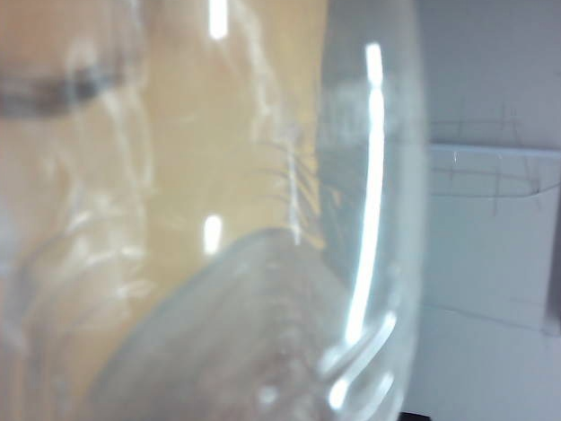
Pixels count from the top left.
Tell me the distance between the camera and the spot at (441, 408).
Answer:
5.1 ft from the camera.
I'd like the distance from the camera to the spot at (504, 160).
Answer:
It's about 4.8 ft away.
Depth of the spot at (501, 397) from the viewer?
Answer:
Roughly 4.9 ft.
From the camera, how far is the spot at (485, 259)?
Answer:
About 4.9 ft.
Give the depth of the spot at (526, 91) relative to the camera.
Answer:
Approximately 4.7 ft.
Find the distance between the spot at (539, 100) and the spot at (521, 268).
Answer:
Approximately 1.9 ft.
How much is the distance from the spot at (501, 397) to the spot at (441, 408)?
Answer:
The distance is about 0.7 ft.
